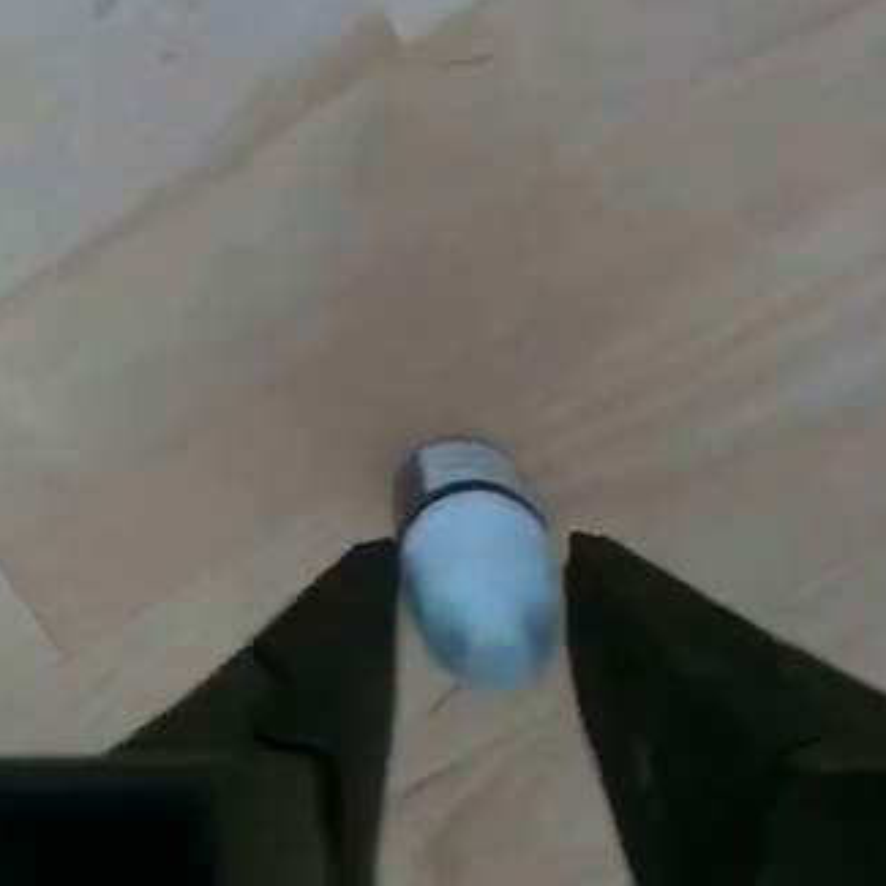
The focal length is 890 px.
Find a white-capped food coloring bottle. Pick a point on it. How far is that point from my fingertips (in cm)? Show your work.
Where the fingertips would meet: pixel (473, 557), depth: about 11.0 cm
White-capped food coloring bottle: pixel (478, 573), depth: about 9.0 cm
Forward = object depth - fingertip depth = 9.0 - 11.0 = -2.0 cm
Right of the fingertips: about -0.1 cm
Down from the fingertips: about -0.2 cm
Distance = sqrt(forward^2 + right^2 + down^2) = sqrt((-2.0)^2 + (-0.1)^2 + (-0.2)^2) = 2.0 cm
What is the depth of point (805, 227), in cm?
11.6
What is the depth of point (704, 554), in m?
0.127
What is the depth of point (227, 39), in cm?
11.4
